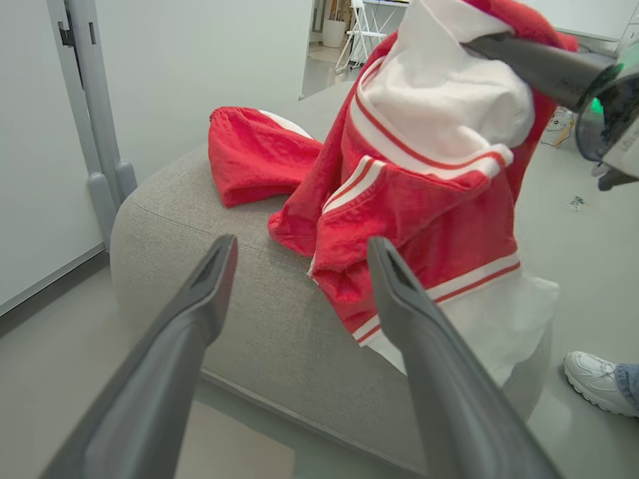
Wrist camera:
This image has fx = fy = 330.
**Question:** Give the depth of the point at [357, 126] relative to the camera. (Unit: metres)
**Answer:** 0.209 meters.

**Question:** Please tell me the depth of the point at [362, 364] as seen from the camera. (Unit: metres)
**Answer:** 0.341 meters.

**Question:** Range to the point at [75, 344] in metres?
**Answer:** 0.561 meters.

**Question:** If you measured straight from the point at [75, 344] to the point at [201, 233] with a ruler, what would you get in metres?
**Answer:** 0.421 meters.

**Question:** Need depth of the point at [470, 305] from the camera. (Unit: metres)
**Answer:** 0.241 meters.

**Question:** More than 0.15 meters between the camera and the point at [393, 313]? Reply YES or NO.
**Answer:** NO.

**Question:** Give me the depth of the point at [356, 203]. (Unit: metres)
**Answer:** 0.209 meters.

